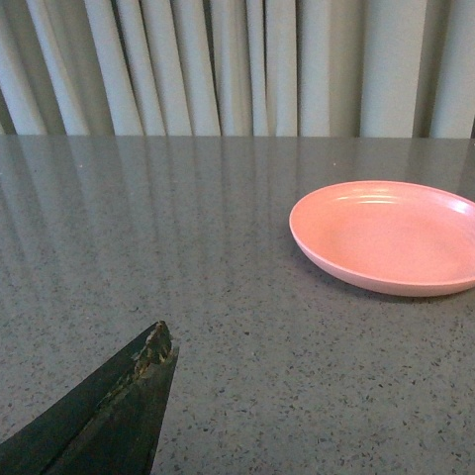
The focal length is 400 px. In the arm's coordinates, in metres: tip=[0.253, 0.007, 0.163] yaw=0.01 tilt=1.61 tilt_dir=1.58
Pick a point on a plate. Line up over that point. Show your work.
Plate: pixel (402, 238)
Where the gripper would land: below the picture
Error right in the picture ~ 0.100 m
Error up in the picture ~ 0.253 m
Picture right, in the arm's axes = (cos(yaw), sin(yaw)) = (cos(0.01), sin(0.01)) = (1.000, 0.010)
Picture up, in the arm's axes = (-sin(yaw), cos(yaw)) = (-0.010, 1.000)
Move = error right * picture right + error up * picture up = 0.100 * (1.000, 0.010) + 0.253 * (-0.010, 1.000) = (0.097, 0.254) m
Target = tip + move = (0.253, 0.007) + (0.097, 0.254) = (0.350, 0.261) m
Length of the move = sqrt(0.097**2 + 0.254**2) = 0.272 m
Already lined up (within 0.02 m)? 0.272 >= 0.02, so no
